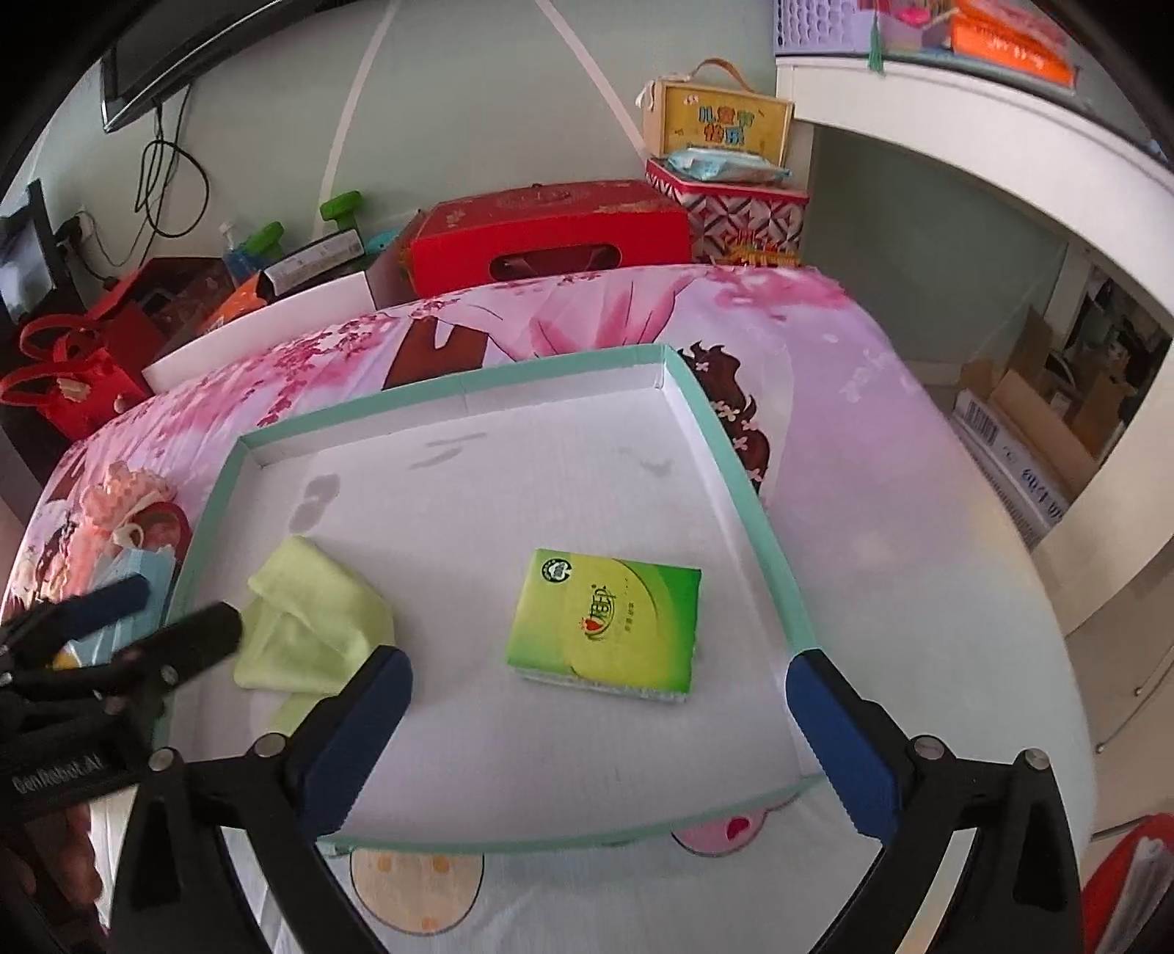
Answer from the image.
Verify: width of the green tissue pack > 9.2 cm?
No.
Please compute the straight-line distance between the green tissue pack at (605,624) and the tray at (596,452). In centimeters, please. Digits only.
10.9
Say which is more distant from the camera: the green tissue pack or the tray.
tray
